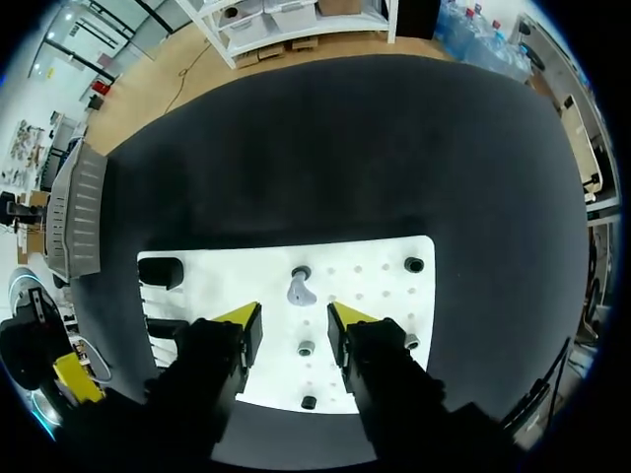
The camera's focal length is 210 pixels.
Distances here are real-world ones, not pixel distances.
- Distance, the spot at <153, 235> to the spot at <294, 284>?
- 7.1 inches
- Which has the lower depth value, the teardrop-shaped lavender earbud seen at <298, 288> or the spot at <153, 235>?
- the teardrop-shaped lavender earbud seen at <298, 288>
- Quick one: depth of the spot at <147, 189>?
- 8.0 inches
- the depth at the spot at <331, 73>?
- 6.5 inches
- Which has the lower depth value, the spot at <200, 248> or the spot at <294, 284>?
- the spot at <294, 284>
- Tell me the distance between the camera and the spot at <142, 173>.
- 8.2 inches
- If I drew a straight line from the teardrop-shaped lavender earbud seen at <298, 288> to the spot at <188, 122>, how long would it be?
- 8.8 inches
